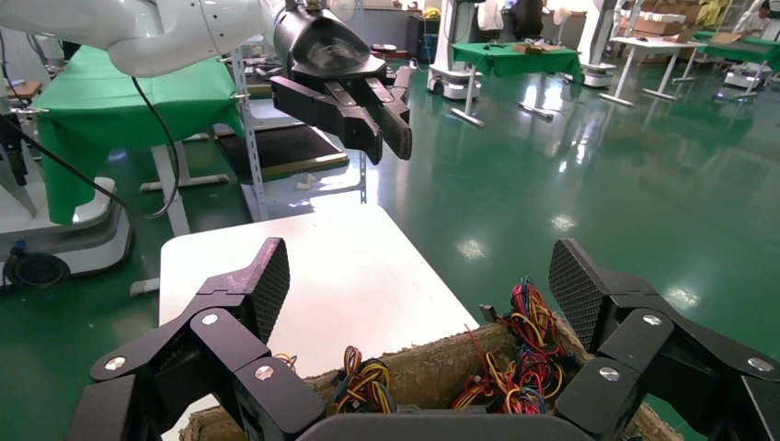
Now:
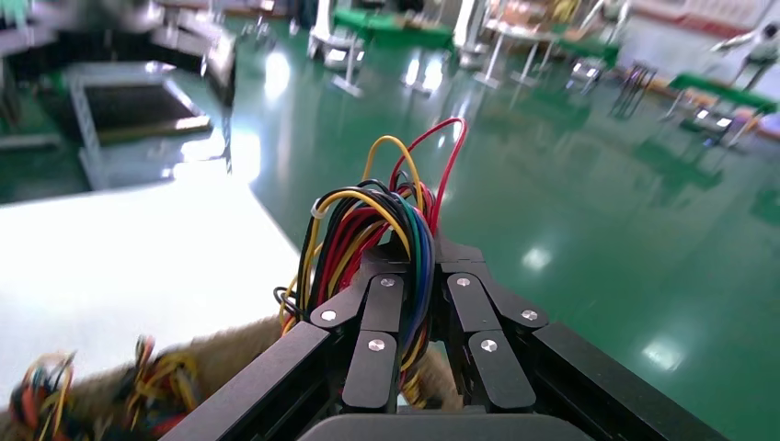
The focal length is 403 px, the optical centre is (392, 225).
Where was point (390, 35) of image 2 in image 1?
[510, 61]
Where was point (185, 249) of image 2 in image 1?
[340, 270]
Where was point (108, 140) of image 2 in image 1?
[266, 175]
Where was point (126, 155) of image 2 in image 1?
[279, 187]
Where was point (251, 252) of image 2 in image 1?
[397, 275]
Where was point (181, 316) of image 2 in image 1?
[341, 331]
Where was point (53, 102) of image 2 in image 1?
[229, 145]
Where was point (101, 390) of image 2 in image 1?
[318, 388]
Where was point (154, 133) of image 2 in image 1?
[301, 168]
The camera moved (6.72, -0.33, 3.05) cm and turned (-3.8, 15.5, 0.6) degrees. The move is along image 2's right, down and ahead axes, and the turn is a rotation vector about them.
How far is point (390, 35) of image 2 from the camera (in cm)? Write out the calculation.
Match in image 1: (510, 61)
Lens distortion: small
Without the rotation = (510, 61) rotated by (3.8, -15.5, -0.6) degrees = (398, 36)
Parallax in x = 398 - 390 = 8 px, too small to triangulate
Depth ≈ 311.8 cm
